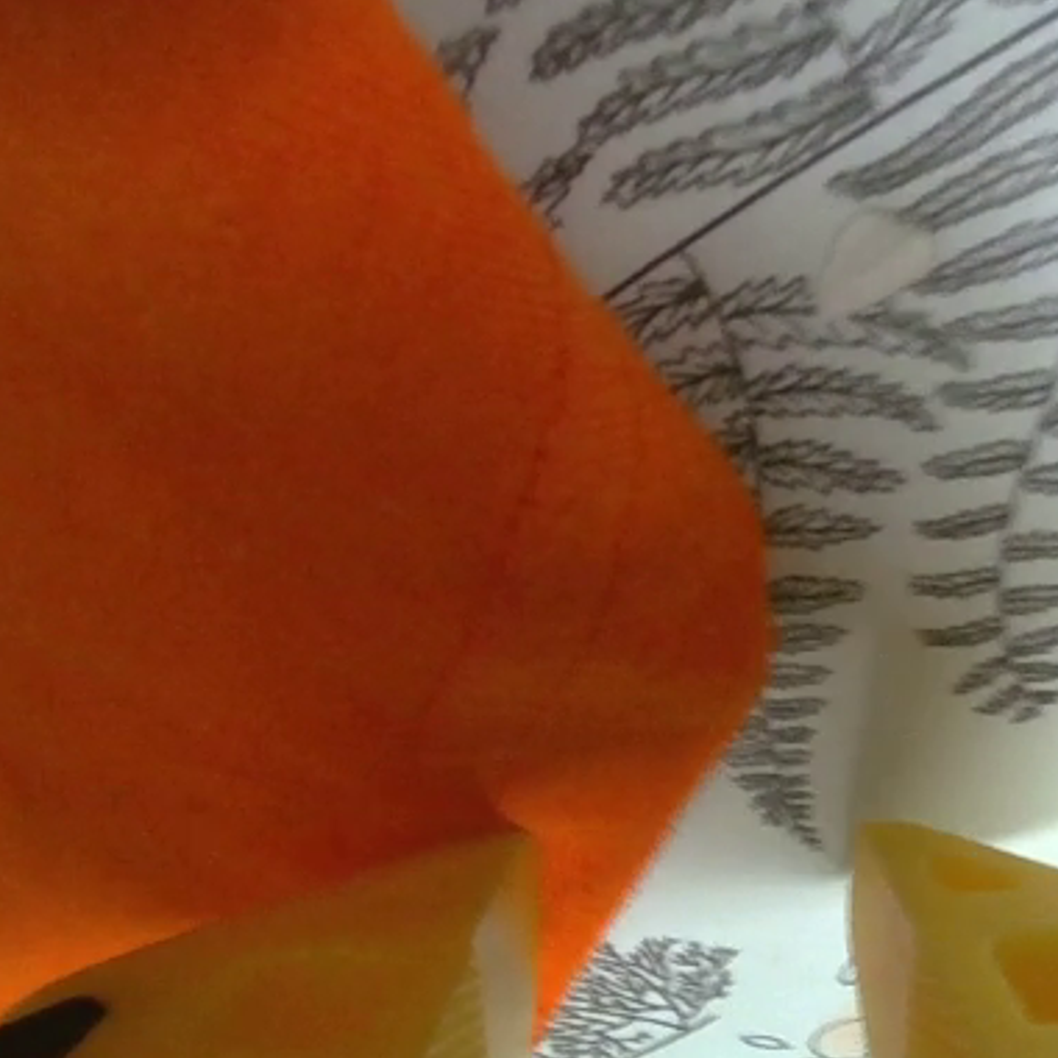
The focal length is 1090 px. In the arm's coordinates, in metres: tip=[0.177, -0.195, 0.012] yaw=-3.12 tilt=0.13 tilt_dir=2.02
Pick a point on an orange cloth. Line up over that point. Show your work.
Orange cloth: pixel (249, 535)
Where the gripper would land: (694, 856)
Gap right in the picture ≈ -0.029 m
Gap up in the picture ≈ 0.038 m
Picture right, in the arm's axes = (cos(yaw), sin(yaw)) = (cos(-3.12), sin(-3.12)) = (-1.000, -0.022)
Picture up, in the arm's axes = (-sin(yaw), cos(yaw)) = (0.022, -1.000)
Move = gap right × picture right + gap up × picture up = -0.029 × (-1.000, -0.022) + 0.038 × (0.022, -1.000) = (0.030, -0.037) m
New position = tip + move = (0.177, -0.195) + (0.030, -0.037) = (0.207, -0.232) m
Distance to move = √(0.030² + (-0.037)²) = 0.048 m
Already lined up (within 0.02 m)? 0.048 ≥ 0.02, so no
